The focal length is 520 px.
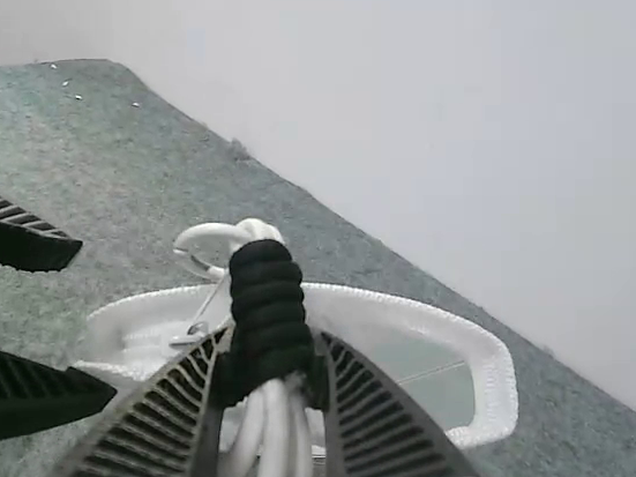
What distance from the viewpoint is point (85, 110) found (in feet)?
1.949

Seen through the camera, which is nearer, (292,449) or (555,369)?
(292,449)

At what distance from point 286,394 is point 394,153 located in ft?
1.377

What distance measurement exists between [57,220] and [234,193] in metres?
0.178

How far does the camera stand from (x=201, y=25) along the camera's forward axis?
1.971 feet

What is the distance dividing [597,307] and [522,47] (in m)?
0.225

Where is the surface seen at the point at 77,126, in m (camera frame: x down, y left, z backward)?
(-0.121, 0.259, -0.560)

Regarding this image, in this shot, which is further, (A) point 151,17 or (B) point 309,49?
(A) point 151,17

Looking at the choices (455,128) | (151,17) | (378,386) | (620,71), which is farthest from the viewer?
(151,17)

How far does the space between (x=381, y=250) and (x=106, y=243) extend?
26.7 cm

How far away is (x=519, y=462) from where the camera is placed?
0.377 meters

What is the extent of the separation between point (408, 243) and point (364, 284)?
0.079 metres

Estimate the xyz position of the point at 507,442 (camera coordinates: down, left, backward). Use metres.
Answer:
(0.150, -0.139, -0.388)

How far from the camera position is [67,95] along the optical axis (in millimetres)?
609

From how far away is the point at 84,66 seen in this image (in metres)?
0.685

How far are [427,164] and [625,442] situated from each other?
283mm

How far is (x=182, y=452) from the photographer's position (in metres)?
0.086

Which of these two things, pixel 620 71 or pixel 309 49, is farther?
pixel 309 49

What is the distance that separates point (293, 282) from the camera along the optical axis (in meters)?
0.132

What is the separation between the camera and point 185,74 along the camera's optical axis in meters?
0.641

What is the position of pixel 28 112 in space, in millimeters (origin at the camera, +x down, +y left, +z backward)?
(-134, 308, -551)

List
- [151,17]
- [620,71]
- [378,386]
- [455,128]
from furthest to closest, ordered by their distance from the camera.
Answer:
[151,17]
[455,128]
[620,71]
[378,386]

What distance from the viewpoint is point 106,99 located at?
2.069ft
